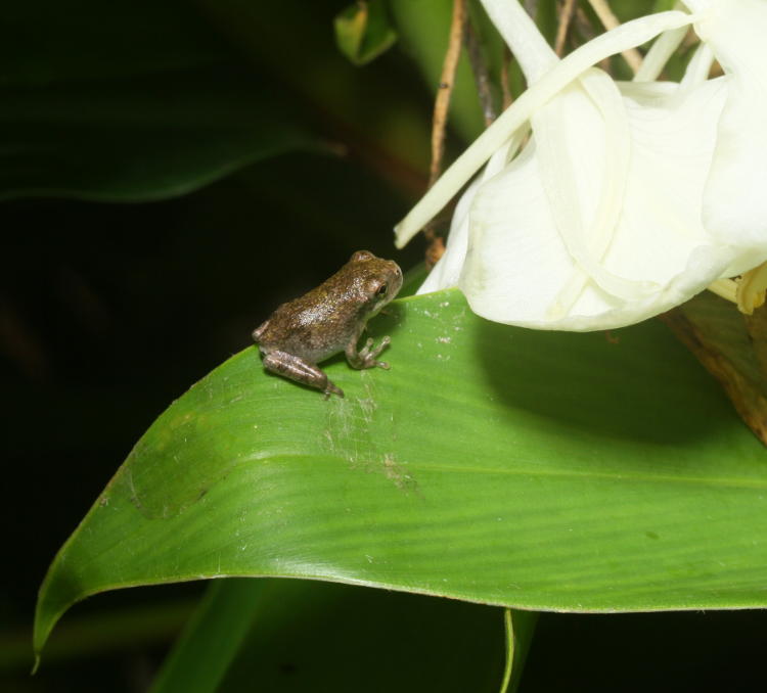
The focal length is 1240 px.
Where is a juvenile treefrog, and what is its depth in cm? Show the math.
Location: (329, 322)
Edge pixels: (272, 372), (397, 265)
Span in the image = sqrt((397 - 272)**2 + (372 - 265)**2) = 165 px
True span ~ 1.8 cm
Depth = focal length * true span / span in the image = 1240 * 1.8 / 165 = 13.5 cm
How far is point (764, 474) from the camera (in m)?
0.117
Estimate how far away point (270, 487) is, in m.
0.109
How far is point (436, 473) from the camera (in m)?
0.112
